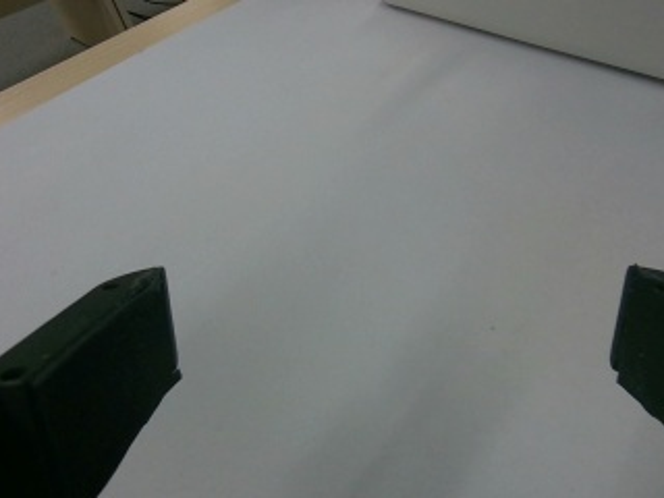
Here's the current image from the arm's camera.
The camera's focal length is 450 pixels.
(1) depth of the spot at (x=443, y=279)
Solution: 21.3 centimetres
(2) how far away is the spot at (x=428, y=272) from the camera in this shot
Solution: 21.6 centimetres
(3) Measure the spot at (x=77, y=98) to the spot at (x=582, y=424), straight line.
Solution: 38.9 centimetres
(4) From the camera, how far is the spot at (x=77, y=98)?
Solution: 35.3 centimetres
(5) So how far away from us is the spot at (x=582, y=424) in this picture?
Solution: 16.5 centimetres
